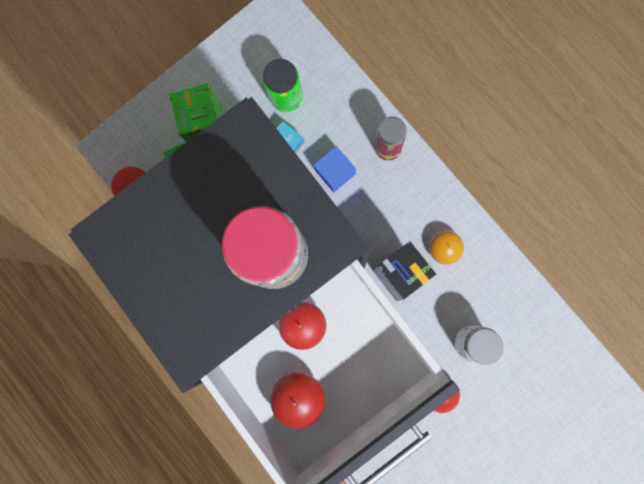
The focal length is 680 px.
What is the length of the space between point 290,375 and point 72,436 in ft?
2.07

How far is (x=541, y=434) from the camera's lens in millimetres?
1276

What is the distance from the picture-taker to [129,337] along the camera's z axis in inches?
78.75

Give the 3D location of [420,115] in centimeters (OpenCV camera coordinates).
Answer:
(29.2, -37.7, 202.9)

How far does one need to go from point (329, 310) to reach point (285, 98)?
1.684 ft

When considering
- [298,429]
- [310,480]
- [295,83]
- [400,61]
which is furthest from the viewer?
[400,61]

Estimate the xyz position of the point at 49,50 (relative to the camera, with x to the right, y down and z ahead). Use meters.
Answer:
(-0.840, -0.590, 2.101)

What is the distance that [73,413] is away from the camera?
1.35 meters

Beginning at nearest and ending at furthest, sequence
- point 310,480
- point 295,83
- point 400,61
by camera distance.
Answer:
point 310,480
point 295,83
point 400,61

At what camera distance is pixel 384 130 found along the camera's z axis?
1211mm

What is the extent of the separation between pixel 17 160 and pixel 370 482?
167.5cm

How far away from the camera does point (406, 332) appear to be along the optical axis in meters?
0.81

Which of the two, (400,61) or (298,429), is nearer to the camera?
(298,429)

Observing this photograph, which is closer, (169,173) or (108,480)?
(169,173)

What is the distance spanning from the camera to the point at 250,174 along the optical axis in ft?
2.63

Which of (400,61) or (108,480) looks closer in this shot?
(108,480)

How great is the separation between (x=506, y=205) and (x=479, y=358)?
92.0 cm

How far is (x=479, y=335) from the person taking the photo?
117.0cm

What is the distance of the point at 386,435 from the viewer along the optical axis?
77.8 centimetres

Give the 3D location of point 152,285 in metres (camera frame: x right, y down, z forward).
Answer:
(-0.198, 0.051, 0.795)

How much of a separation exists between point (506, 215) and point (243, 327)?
1.37 metres

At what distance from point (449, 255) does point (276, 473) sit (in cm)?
59.6

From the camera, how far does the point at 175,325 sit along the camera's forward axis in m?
0.79
